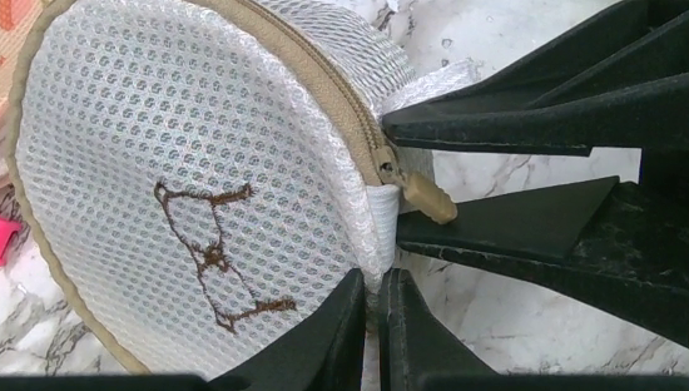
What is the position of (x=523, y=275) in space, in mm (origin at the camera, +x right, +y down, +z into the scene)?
(43, 19, 126)

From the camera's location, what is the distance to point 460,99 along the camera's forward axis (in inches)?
5.35

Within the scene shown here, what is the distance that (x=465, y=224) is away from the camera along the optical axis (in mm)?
137

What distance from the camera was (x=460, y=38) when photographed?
0.30m

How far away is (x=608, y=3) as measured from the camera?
0.30m

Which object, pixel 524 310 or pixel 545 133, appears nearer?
pixel 545 133

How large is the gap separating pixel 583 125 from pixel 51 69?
0.508 feet

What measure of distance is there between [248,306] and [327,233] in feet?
0.14

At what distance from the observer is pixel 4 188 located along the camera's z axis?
30.7cm

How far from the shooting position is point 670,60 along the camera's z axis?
0.12 meters

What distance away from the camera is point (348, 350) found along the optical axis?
88 mm

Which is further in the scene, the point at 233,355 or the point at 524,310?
the point at 524,310

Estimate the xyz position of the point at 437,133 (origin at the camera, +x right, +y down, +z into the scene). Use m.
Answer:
(0.022, -0.014, 0.124)

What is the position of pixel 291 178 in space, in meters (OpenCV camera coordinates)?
(-0.014, -0.004, 0.146)

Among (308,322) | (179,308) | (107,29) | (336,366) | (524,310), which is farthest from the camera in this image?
(524,310)

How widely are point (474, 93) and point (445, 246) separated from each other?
0.04 metres

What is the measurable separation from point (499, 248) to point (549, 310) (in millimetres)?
172

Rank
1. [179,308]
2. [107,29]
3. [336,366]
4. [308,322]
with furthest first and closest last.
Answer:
[179,308] → [107,29] → [308,322] → [336,366]

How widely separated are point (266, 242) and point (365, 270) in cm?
3.4

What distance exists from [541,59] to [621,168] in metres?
0.18

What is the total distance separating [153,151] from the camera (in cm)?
16.4

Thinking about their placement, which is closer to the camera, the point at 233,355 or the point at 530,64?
the point at 530,64

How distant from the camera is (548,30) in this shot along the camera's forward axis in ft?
0.98
